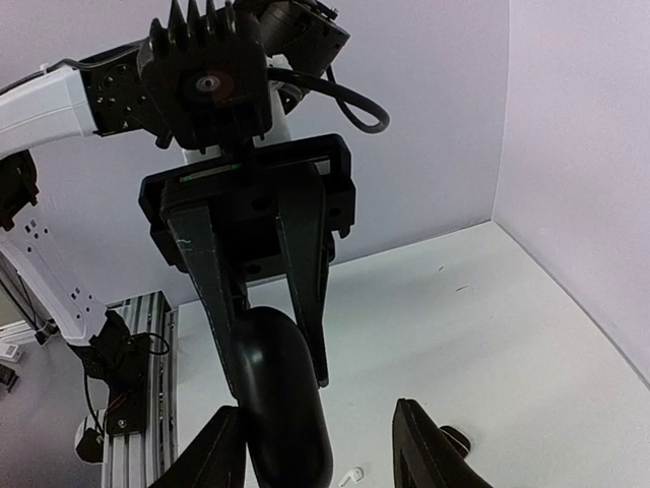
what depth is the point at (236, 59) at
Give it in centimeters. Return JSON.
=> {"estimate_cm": 8.5}
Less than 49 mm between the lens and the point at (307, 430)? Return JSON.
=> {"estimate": false}
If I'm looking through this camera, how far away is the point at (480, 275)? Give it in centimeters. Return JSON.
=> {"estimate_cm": 60.9}
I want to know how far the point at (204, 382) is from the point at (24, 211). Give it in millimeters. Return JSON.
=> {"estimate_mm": 363}
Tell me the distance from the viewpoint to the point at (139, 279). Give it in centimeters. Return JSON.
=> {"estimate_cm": 62.3}
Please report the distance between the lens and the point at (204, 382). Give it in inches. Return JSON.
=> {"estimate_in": 19.9}
